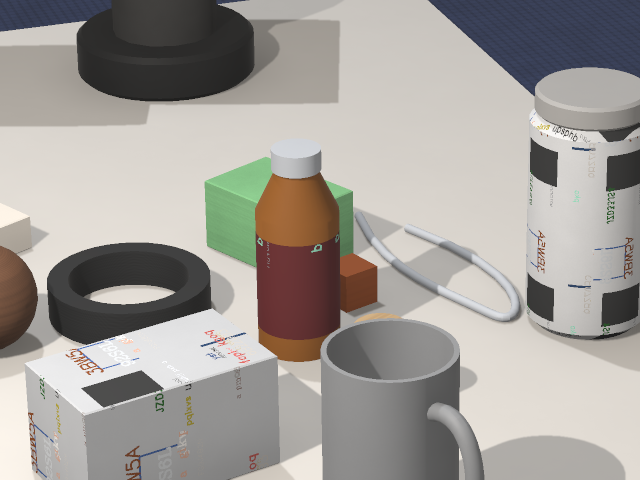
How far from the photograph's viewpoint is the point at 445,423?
1.301m

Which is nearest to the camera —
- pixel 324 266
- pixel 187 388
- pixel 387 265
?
pixel 187 388

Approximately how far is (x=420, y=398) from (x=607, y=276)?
11.13 inches

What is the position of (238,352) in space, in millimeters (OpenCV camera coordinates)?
(-45, 62, 1422)

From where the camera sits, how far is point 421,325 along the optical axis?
1357 mm

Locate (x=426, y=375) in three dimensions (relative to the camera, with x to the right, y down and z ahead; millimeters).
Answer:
(54, 69, 1305)

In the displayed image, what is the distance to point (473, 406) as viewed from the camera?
1504mm

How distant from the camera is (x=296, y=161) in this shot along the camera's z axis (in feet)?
4.962

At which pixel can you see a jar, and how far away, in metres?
(584, 204), 1.533 metres

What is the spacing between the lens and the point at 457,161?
72.02 inches

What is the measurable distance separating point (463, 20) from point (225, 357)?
3.301 m

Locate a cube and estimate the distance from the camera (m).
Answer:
(357, 282), 1.613 m

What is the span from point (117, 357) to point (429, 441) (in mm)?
198

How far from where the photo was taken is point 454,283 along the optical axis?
1.652 metres

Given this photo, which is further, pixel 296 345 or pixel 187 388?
pixel 296 345

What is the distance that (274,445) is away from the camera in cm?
144.0

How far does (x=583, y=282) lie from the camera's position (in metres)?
1.555

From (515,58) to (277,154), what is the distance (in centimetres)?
301.2

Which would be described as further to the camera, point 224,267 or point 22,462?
point 224,267
